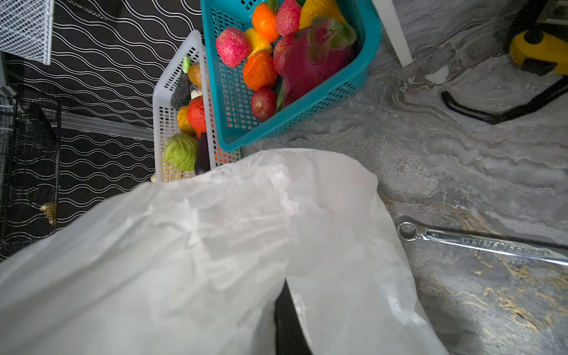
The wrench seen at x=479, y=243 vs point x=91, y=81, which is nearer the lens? The wrench seen at x=479, y=243
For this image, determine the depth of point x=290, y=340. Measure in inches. 2.3 inches
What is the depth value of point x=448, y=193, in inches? 8.7 inches
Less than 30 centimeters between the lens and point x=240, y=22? No
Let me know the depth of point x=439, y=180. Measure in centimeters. 22.7 centimeters
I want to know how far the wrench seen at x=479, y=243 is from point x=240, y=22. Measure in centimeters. 53.4 centimeters
